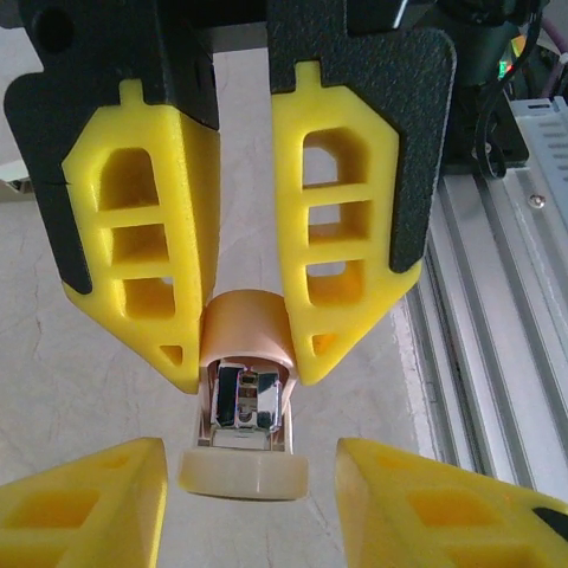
The left/right gap between the gripper fingers and the aluminium rail @ column 514, row 308 measures 167 millimeters to the right.
Looking down the gripper's axis, the fingertips are behind the aluminium rail @ column 514, row 308 by 185 millimeters.
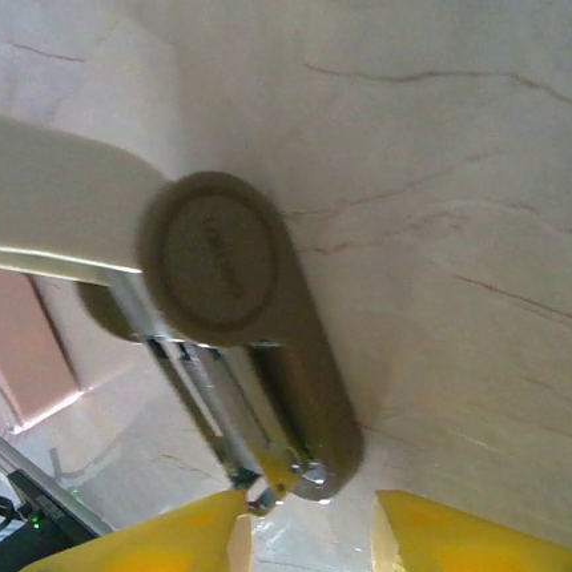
The left/right gap between the gripper fingers and the stapler @ column 268, row 386 measures 7 millimeters to the left.
Looking down the gripper's axis, the fingertips are behind the stapler @ column 268, row 386 by 8 millimeters.
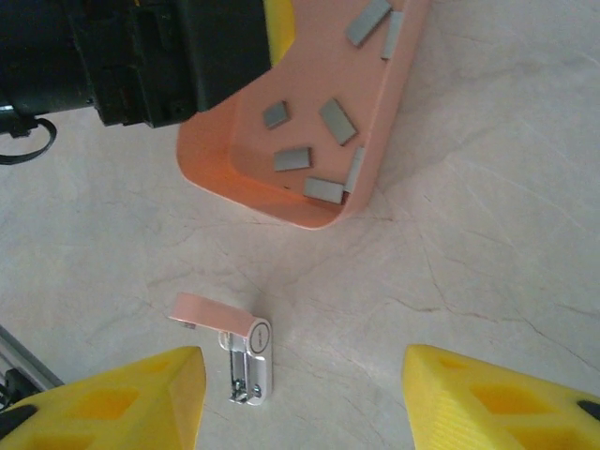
The left/right gap between the gripper fingers and the stapler @ column 245, row 352 measures 37 millimeters to the left.
Looking down the gripper's axis, the fingertips are behind the stapler @ column 245, row 352 by 121 millimeters.
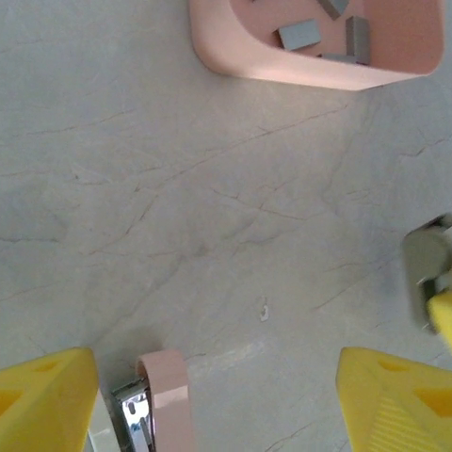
The left/right gap between the gripper fingers and the salmon-orange tray @ column 229, row 47 measures 6 millimeters to the right.
Looking down the gripper's axis, the fingertips are behind the staples @ column 298, row 35 by 146 millimeters.
